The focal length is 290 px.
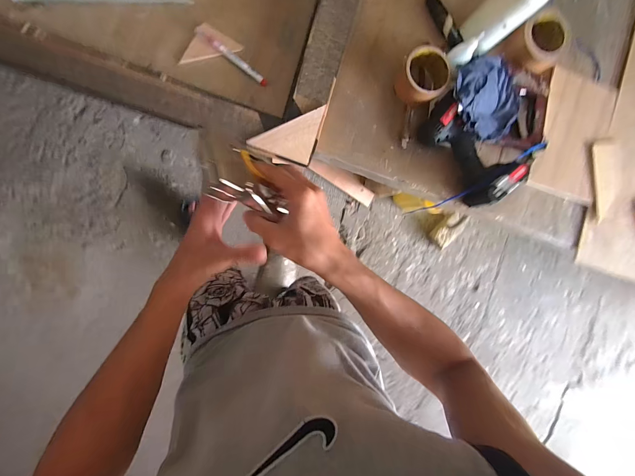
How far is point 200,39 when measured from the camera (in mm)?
514

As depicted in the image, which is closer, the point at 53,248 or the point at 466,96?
the point at 466,96

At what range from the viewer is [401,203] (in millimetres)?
1384

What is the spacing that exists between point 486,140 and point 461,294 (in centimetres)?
112.1

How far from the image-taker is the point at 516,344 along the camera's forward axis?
1.574 m

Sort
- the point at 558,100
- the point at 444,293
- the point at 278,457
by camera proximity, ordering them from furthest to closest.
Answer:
1. the point at 444,293
2. the point at 558,100
3. the point at 278,457

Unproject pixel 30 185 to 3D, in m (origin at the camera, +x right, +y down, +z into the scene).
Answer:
(-1.152, -0.209, 1.177)

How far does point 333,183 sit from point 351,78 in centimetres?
83.8

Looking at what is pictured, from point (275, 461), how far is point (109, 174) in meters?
1.397

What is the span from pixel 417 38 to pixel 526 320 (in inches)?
63.01

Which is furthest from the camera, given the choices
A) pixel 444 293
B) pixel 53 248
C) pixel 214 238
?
pixel 444 293

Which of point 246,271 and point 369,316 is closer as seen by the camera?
point 369,316

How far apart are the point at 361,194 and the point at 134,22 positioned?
1059mm

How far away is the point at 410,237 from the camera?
1.476 meters

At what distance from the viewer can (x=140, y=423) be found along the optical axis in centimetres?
30.2

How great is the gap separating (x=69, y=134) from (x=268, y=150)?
1212mm

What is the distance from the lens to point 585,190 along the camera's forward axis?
65.1cm

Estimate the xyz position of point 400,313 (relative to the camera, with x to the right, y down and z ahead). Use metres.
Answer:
(0.094, 0.086, 0.332)

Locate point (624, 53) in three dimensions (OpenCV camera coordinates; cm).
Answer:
(70.2, -42.2, 67.1)

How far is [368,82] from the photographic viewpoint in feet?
1.865

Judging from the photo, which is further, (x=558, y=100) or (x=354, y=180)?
(x=354, y=180)

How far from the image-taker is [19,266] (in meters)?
1.166

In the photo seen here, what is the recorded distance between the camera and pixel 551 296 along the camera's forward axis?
160.2 centimetres
